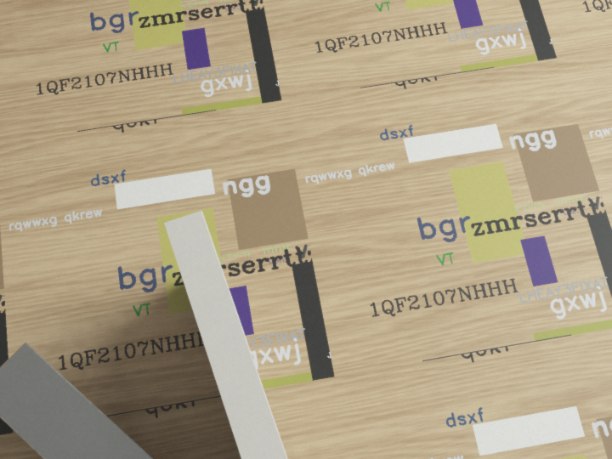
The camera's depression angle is 68 degrees.
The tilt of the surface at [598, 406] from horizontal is 0 degrees.
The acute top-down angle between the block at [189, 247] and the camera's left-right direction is 70 degrees.
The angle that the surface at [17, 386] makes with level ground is 0 degrees.
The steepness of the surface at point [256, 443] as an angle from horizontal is 0 degrees.
